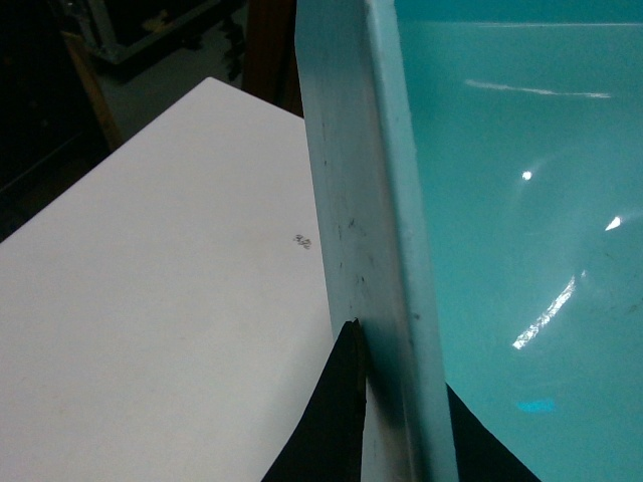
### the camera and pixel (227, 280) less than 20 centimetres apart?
No

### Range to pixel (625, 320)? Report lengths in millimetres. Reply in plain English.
From where the picture was taken, pixel (625, 320) is about 167 millimetres away.

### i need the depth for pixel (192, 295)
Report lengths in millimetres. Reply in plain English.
Pixel (192, 295) is at a depth of 359 millimetres.

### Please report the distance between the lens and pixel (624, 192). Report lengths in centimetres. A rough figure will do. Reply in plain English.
The depth of pixel (624, 192) is 17 centimetres.

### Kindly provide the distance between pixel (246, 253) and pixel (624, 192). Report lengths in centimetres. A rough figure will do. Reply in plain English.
The distance of pixel (246, 253) from pixel (624, 192) is about 30 centimetres.

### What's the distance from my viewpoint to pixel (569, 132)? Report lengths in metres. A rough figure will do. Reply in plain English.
The z-distance from the camera to pixel (569, 132) is 0.17 metres.

